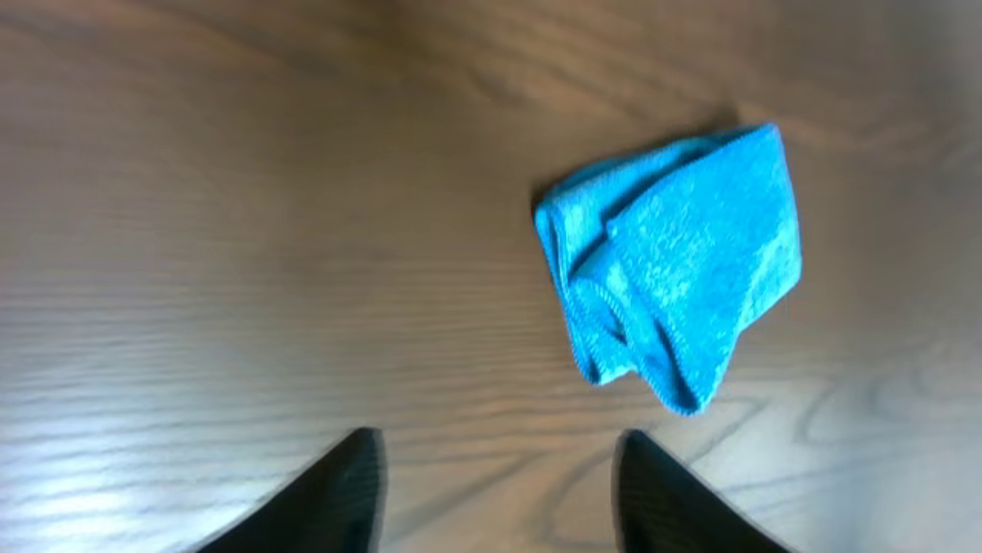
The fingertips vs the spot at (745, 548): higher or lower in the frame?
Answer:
higher
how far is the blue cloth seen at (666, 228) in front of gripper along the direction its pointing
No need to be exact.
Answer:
16 cm
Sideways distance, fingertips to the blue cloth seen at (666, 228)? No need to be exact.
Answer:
right by 8 cm
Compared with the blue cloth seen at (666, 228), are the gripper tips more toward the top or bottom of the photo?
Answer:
bottom
